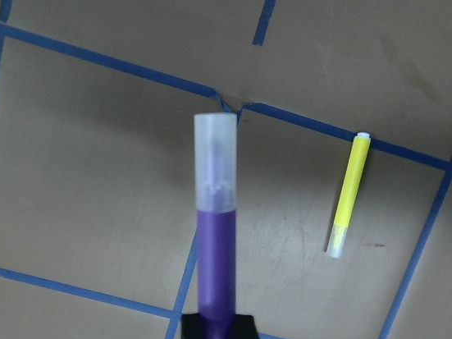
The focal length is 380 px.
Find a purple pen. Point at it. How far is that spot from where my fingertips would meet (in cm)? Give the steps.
Where the fingertips would meet: pixel (220, 335), depth ~ 16.0 cm
Purple pen: pixel (216, 129), depth ~ 14.4 cm
Ahead = object depth - fingertip depth = 14.4 - 16.0 = -1.6 cm
Right of the fingertips ~ -0.3 cm
Down from the fingertips ~ -8.4 cm
Total distance = sqrt(ahead**2 + right**2 + down**2) = sqrt((-1.6)**2 + (-0.3)**2 + (-8.4)**2) = 8.6 cm
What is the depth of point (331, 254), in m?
0.41
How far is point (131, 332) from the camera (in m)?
0.42
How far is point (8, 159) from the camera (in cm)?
38.2
